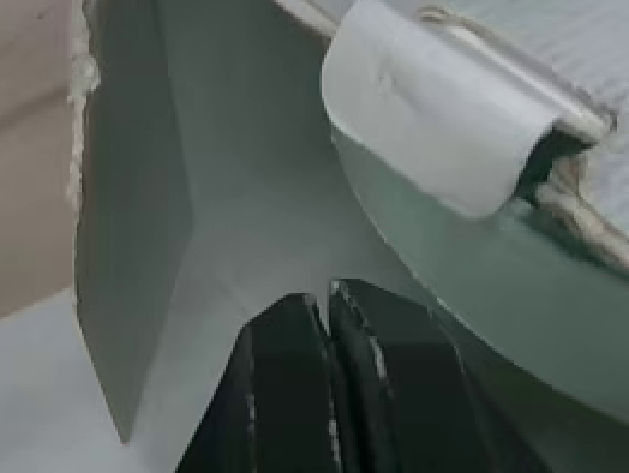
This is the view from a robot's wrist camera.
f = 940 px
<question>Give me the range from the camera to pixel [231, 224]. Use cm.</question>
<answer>19.0 cm</answer>
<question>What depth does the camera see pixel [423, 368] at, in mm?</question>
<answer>76 mm</answer>
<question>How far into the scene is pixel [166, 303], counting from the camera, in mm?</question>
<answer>183 mm</answer>
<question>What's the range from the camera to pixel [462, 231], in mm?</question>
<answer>125 mm</answer>
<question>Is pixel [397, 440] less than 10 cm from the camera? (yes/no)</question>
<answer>Yes</answer>
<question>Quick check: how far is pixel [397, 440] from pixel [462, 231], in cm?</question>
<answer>6.1 cm</answer>
